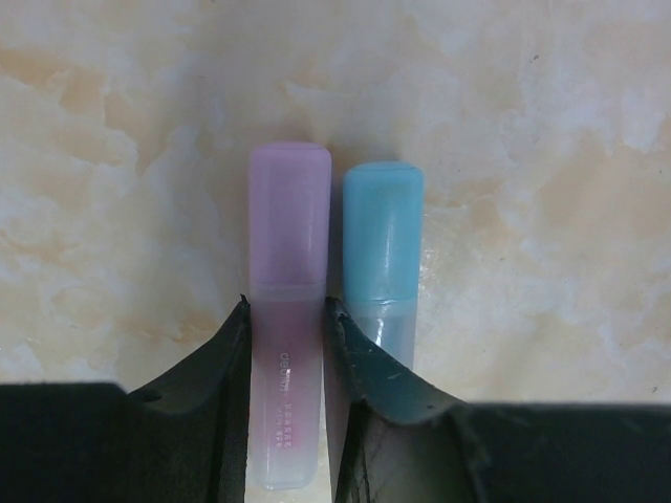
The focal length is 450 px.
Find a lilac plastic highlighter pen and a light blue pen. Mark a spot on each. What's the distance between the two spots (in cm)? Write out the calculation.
Lilac plastic highlighter pen: pixel (288, 165), depth ≈ 12.4 cm
Light blue pen: pixel (381, 183), depth ≈ 12.8 cm
Difference across the image ≈ 2.6 cm
Depth difference = 12.8 - 12.4 = 0.4 cm
Straight-line distance = √(difference across the image² + depth difference²) = √(2.6² + 0.4²) = 2.6 cm
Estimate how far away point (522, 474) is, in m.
0.031
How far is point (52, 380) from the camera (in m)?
0.155
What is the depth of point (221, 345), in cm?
10.3
